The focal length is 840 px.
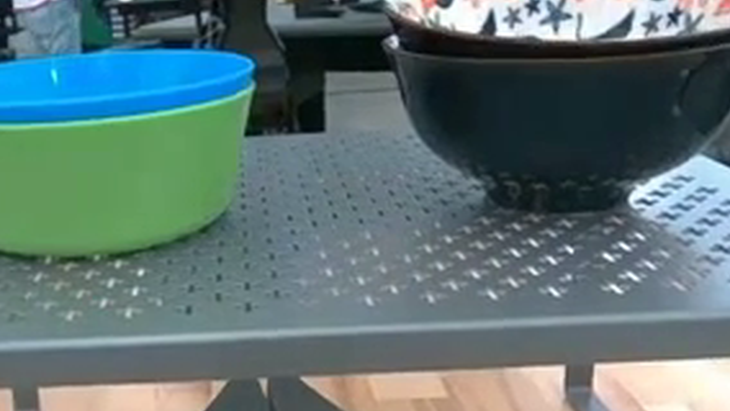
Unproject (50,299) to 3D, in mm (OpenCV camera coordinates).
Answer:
(-89, 26, 223)

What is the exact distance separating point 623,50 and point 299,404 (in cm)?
17.5

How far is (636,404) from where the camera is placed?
47.7 centimetres

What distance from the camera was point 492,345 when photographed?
21.1cm

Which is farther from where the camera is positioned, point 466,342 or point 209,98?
point 209,98

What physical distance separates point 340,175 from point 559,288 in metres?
0.135

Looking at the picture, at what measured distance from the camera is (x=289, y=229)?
281 mm

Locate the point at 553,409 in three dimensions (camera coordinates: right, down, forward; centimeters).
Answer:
(9.9, 11.0, 46.8)

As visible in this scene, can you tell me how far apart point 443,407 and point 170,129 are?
0.915ft

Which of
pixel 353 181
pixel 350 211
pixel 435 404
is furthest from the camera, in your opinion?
pixel 435 404

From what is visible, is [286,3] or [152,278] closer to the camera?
[152,278]

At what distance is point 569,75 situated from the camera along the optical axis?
0.243m

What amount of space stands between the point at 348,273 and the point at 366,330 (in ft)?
0.124

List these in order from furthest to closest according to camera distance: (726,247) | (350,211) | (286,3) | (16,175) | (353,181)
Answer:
(286,3), (353,181), (350,211), (726,247), (16,175)

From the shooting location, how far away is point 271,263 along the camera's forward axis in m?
0.251

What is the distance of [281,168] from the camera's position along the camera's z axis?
363mm

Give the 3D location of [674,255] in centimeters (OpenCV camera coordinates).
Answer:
(8.5, 1.5, 25.5)

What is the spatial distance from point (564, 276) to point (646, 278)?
20mm

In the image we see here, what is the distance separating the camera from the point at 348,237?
0.893 ft

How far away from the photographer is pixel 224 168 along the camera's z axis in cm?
27.4

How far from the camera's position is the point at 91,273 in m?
0.241

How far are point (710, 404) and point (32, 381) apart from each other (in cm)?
39.2
